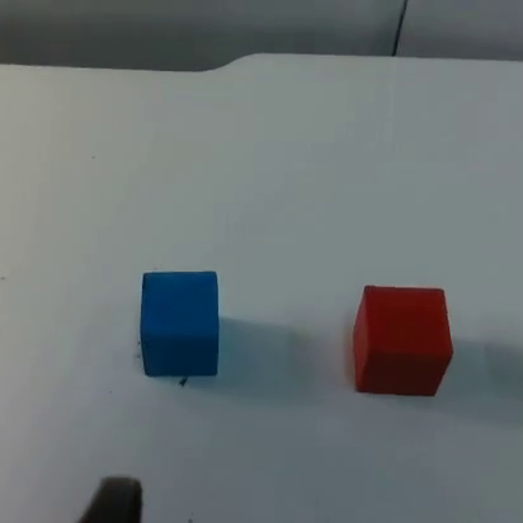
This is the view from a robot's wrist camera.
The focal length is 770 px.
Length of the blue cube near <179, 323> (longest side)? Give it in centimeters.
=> ~6.8 cm
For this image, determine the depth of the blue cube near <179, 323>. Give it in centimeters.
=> ~47.4 cm
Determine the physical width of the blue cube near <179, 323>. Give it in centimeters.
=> ~4.8 cm
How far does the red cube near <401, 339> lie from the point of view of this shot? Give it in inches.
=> ~18.3 in
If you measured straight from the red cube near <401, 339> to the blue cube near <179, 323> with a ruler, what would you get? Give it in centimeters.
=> ~13.3 cm
